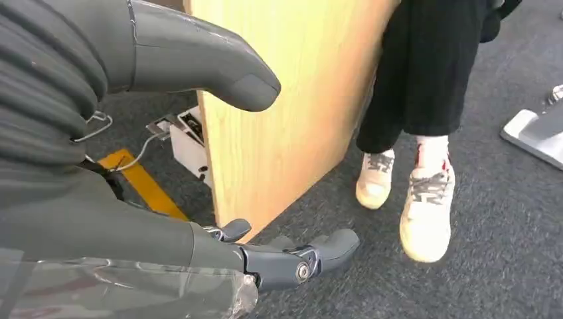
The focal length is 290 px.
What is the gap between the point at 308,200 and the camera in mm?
935

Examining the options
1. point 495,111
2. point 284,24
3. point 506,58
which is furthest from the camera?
point 506,58

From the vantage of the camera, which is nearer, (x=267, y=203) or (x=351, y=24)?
(x=351, y=24)

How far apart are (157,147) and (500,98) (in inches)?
69.88

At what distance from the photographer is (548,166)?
4.096 feet

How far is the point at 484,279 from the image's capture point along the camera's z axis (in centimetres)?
84.6

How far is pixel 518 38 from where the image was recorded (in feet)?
7.377

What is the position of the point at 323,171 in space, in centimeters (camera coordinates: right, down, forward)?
(14.3, 3.4, 98.4)

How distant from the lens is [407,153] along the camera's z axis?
3.795 feet

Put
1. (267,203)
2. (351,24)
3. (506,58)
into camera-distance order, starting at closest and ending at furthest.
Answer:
(351,24) → (267,203) → (506,58)

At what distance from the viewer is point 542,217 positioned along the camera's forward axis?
104.5 cm

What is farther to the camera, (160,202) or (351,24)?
(160,202)

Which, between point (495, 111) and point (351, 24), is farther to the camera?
point (495, 111)

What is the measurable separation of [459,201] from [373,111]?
534 mm

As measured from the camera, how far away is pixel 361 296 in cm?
75.9

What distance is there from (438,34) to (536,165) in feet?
3.502

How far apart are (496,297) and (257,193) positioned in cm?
75.6

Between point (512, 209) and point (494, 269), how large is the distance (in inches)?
12.16

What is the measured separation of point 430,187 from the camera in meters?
0.657

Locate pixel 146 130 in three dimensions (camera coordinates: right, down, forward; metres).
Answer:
(-0.487, -0.112, 1.030)

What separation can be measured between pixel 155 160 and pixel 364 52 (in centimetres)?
71.7

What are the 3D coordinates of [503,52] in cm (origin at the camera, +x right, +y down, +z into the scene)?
(158.2, -78.2, 202.8)

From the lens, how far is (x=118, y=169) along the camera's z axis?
0.906m
